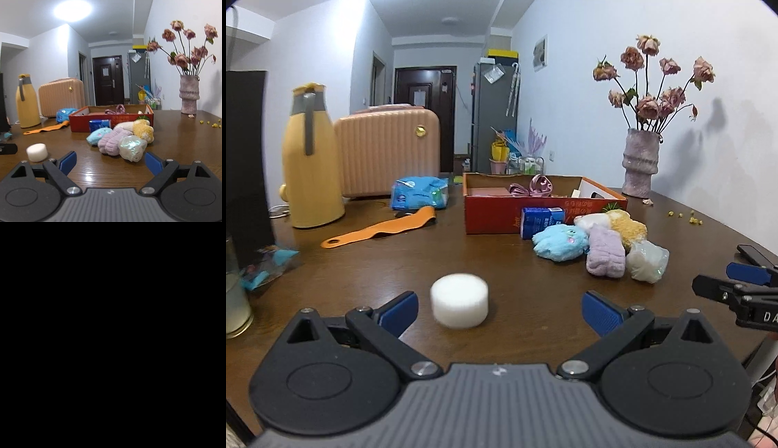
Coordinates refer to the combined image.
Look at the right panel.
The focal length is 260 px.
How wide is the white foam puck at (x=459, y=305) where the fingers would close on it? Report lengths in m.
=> 0.057 m or so.
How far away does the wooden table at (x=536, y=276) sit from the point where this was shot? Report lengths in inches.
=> Maybe 13.2 in.
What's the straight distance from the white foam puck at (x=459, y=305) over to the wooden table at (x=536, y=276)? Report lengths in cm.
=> It's about 13.6 cm.
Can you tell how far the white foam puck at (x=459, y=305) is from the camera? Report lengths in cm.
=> About 23.0 cm.
